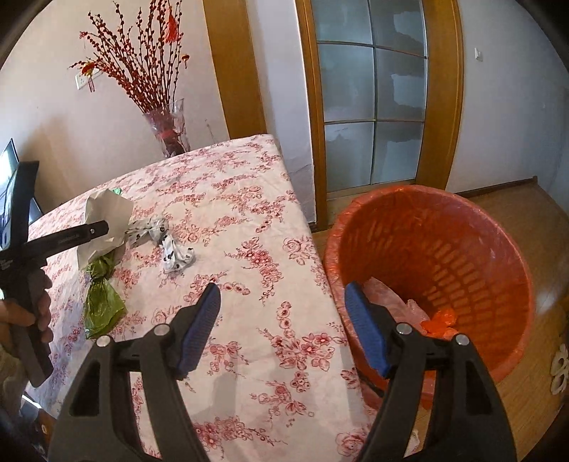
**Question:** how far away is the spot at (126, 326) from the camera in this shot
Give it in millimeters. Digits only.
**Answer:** 155

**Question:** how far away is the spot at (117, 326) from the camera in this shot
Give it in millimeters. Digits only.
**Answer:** 154

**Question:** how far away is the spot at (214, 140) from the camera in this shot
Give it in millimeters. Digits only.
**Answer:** 869

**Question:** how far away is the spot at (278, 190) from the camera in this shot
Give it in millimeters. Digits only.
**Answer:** 294

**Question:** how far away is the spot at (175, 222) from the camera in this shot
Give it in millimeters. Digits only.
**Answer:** 268

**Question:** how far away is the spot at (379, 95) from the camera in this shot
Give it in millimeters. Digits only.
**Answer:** 1088

